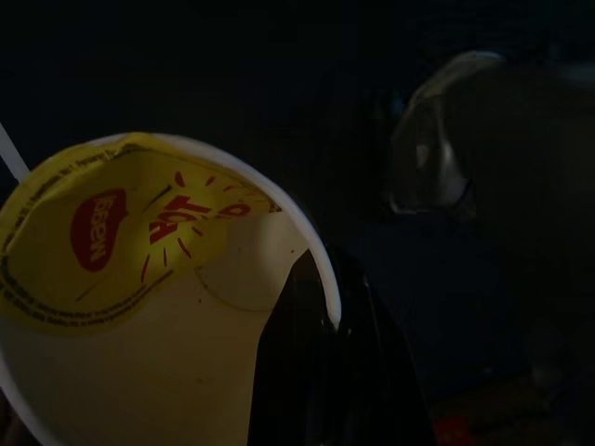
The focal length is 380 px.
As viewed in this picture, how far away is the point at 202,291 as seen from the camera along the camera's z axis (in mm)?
140

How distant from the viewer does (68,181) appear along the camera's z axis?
0.212ft

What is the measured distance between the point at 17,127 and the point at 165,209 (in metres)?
0.655

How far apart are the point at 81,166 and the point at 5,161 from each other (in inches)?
25.75

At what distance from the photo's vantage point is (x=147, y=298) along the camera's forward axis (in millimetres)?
116

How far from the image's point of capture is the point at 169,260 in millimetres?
117

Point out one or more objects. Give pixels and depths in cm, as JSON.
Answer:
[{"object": "yellow-lidded white cup", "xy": [139, 296], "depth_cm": 11.2}]

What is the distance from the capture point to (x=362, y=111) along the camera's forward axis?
0.548m

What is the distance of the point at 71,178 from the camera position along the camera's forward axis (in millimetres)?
64

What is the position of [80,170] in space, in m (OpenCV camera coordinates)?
(-0.038, -0.009, 0.064)

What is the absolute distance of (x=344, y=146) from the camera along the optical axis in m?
0.564

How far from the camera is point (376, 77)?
21.06 inches

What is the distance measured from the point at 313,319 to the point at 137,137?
4.3 centimetres

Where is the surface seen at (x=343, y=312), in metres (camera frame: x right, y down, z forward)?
(0.008, 0.017, 0.071)
